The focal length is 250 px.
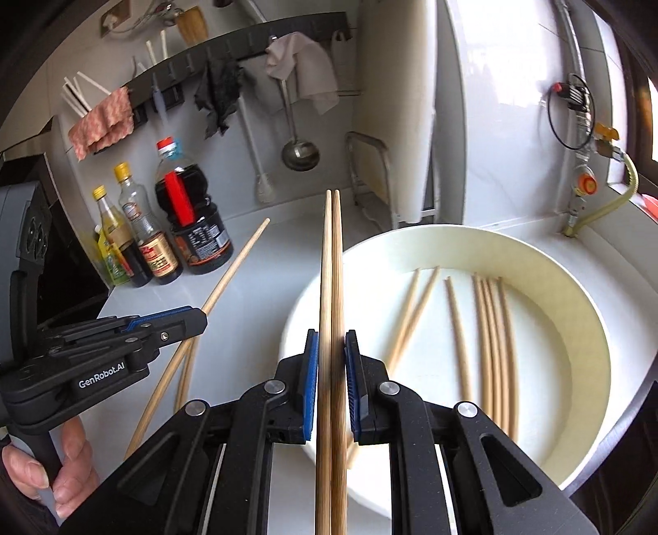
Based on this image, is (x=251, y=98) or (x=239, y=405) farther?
(x=251, y=98)

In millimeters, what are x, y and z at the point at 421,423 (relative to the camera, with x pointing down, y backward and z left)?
(41, -61, -26)

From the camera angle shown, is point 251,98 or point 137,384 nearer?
point 137,384

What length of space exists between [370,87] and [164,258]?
18.64 inches

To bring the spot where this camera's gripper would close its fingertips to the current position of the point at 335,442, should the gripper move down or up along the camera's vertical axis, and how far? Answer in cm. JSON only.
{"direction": "down", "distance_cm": 3.1}

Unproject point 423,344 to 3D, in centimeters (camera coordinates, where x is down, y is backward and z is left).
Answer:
(5.9, -22.0, -8.7)

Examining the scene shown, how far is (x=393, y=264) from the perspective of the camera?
0.29 meters

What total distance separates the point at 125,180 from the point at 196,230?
179mm

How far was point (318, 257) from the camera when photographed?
40.7 centimetres

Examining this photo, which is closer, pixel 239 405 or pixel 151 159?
pixel 239 405

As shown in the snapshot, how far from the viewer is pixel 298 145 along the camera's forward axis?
40.8 centimetres

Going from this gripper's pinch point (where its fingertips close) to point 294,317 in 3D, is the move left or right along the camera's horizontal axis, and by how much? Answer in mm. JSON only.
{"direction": "left", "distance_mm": 30}

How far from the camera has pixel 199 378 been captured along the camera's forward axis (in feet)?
0.85

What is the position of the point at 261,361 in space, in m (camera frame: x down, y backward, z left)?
(0.090, -0.270, 0.078)

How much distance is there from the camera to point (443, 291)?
0.868 ft

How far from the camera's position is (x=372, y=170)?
14.77 inches

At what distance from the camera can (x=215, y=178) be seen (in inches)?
18.12

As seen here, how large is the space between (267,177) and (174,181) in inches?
7.81

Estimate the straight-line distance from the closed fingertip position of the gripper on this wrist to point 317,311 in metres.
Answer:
0.10

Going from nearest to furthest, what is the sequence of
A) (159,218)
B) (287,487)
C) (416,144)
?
(287,487) → (416,144) → (159,218)

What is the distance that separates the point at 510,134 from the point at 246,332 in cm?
45.1

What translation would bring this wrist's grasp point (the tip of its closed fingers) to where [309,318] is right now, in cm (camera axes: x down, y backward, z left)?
(-0.4, -9.2, 1.9)

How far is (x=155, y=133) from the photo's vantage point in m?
0.36

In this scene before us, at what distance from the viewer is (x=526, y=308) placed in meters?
0.22

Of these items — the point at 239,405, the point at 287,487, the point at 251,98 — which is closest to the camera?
the point at 239,405

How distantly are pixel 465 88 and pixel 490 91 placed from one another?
43 mm

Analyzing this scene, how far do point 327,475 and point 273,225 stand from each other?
0.51m
